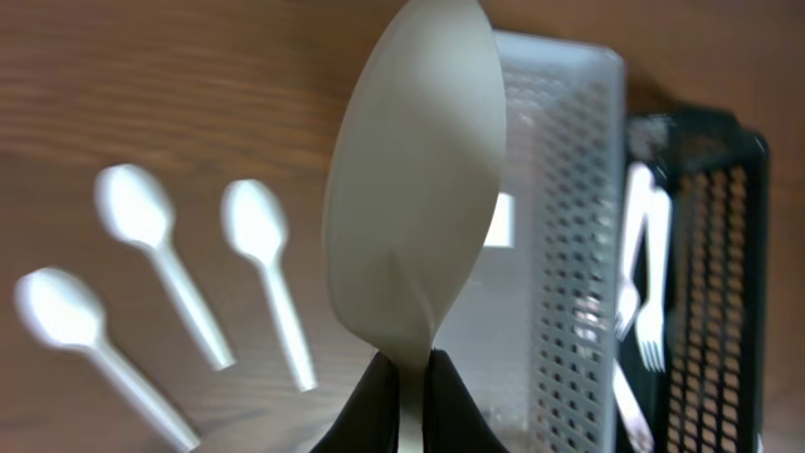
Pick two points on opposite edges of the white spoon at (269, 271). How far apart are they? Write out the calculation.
Physical size ~ 17.0 cm
Endpoints: (239, 180), (309, 388)
Size in the image = sqrt((309 - 239)**2 + (388 - 180)**2) = 219 px
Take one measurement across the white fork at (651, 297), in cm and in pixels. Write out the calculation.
Physical size ~ 16.4 cm
Endpoints: (649, 370), (656, 188)
Size in the image = sqrt((656 - 649)**2 + (370 - 188)**2) = 182 px
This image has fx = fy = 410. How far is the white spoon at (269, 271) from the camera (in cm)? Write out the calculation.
Depth = focal length * physical size / size in the image = 410 * 17.0 / 219 = 31.8 cm
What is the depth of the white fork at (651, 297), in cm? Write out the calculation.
Depth = focal length * physical size / size in the image = 410 * 16.4 / 182 = 36.9 cm
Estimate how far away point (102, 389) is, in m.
0.290
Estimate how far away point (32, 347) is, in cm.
28.3
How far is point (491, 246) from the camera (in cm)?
34.7
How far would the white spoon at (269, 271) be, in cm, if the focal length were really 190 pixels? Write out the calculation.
Depth = focal length * physical size / size in the image = 190 * 17.0 / 219 = 14.7 cm
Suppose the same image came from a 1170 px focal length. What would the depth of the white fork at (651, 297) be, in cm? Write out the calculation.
Depth = focal length * physical size / size in the image = 1170 * 16.4 / 182 = 105.4 cm
